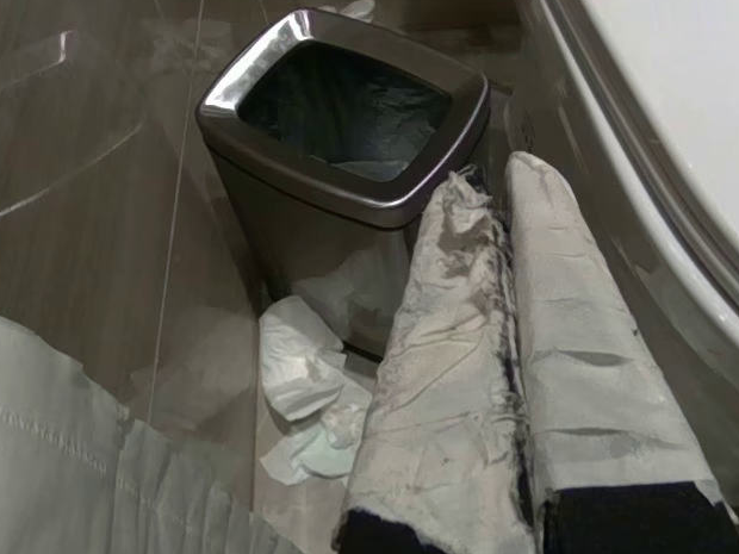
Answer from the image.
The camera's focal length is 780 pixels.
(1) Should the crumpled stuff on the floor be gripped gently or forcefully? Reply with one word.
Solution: Gently
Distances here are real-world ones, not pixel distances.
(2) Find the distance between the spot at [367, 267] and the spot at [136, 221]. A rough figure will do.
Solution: approx 8 in
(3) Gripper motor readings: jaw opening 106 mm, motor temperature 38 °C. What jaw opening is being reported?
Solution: The reported jaw opening is 106 mm.
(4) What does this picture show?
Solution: Two cloth-wrapped gripper fingers reach toward an open bin with a shiny rim, with crumpled white paper lying on the floor beside it.
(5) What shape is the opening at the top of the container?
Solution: It is a rectangle with rounded corners.
